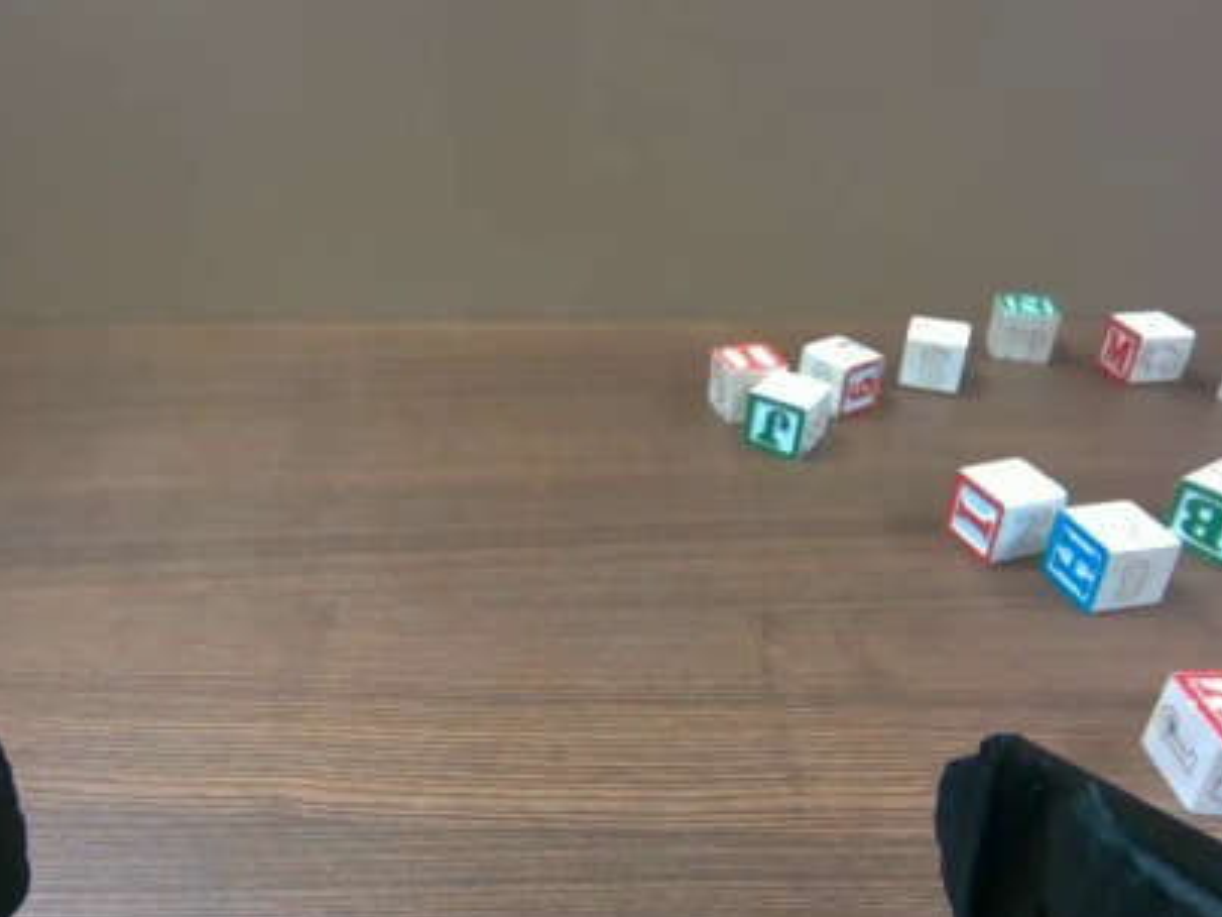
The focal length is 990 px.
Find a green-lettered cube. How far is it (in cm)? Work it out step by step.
Pixel: (787, 413)
Opposite edges: (747, 400), (825, 426)
Apparent size = sqrt((825 - 747)^2 + (426 - 400)^2) = 82 px
Actual size ≈ 3.8 cm
Distance = focal length * actual size / apparent size = 990 * 3.8 / 82 = 45.9 cm
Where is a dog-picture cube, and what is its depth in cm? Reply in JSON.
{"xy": [1144, 337], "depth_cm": 51.3}
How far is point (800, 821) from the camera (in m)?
0.290
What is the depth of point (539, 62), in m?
0.552
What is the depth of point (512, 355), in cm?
56.9
